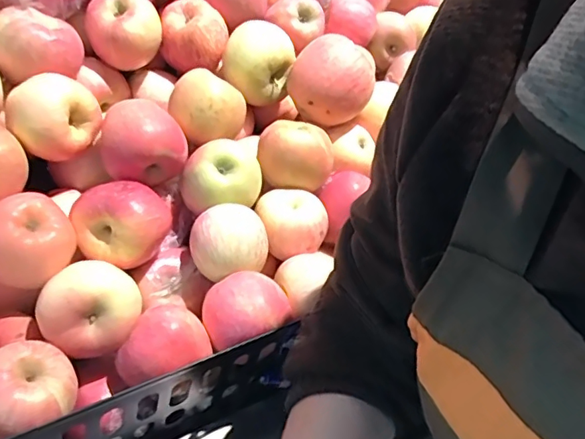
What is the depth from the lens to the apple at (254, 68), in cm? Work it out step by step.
Edges: (258, 20), (258, 106)
Physical span across the line of sight: about 9.5 cm
Span in the image = 106 - 20 = 86 px
Focal length: about 530 px
Distance = focal length * physical span / span in the image = 530 * 9.5 / 86 = 58.5 cm
